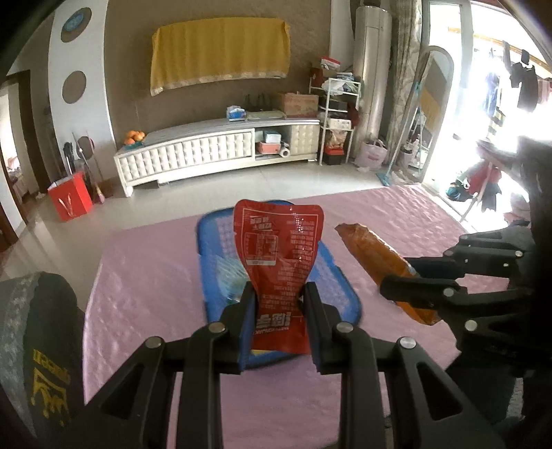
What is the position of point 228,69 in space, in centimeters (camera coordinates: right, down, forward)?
(-39.9, -125.6, 126.3)

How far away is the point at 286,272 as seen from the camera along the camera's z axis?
11.3cm

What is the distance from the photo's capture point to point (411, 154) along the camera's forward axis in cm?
191.4

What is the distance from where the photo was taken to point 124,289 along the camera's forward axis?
0.353 metres

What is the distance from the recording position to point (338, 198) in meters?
0.638

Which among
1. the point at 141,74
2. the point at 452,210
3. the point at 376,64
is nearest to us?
the point at 141,74

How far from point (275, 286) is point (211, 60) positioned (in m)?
1.776

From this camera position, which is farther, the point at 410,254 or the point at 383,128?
the point at 383,128

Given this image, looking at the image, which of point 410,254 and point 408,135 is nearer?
point 410,254

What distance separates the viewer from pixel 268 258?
11.4 centimetres

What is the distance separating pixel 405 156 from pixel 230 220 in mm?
2255

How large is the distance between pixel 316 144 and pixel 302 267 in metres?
1.807

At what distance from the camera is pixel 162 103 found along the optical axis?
1.299 metres

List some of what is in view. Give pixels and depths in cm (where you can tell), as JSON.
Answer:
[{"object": "red snack pouch", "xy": [281, 249], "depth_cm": 11.5}, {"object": "red box", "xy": [71, 200]}, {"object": "blue plastic basket", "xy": [340, 290], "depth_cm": 26.3}, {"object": "white TV cabinet", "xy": [214, 152], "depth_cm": 146.0}, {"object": "pink cloth", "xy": [145, 283], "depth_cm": 37.3}, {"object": "shelf rack", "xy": [336, 117], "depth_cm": 154.6}]

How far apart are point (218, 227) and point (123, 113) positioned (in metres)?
1.754

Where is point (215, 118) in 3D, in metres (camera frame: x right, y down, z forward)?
(-0.541, -0.959, 1.561)

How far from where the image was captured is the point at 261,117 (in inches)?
56.57

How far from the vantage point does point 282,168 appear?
1.714 m
